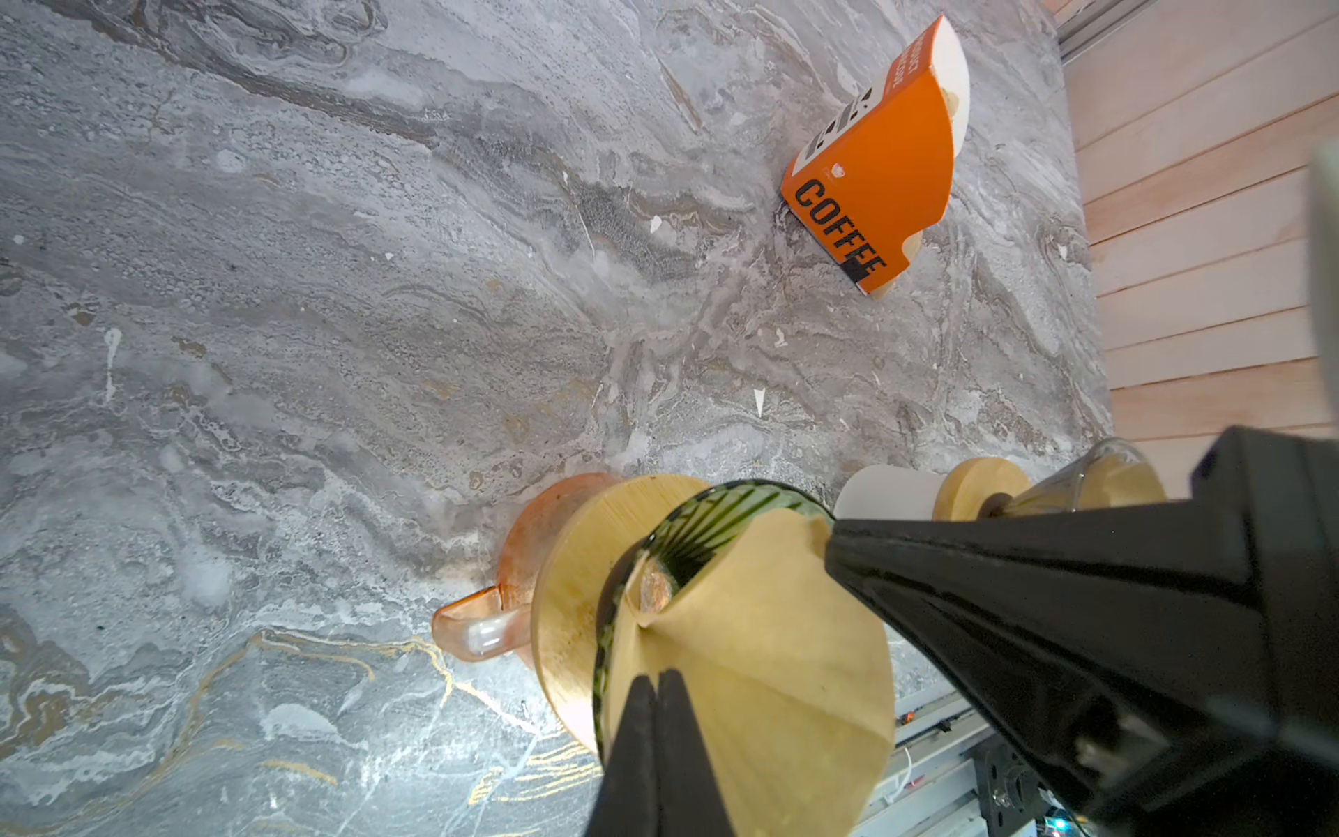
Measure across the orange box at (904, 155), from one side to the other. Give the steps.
Real span ≈ 8.8 cm
Edges: (852, 101), (949, 201)
Apparent span = √((949 − 852)² + (201 − 101)²) = 139 px
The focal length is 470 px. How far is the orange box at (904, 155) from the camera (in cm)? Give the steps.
Distance from the camera = focal length × real span / apparent span = 470 × 8.8 / 139 = 29.8 cm
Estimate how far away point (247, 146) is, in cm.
21.7
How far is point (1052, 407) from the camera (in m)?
0.513
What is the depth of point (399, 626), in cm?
22.4
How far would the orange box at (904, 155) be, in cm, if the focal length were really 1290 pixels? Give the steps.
Distance from the camera = focal length × real span / apparent span = 1290 × 8.8 / 139 = 81.7 cm
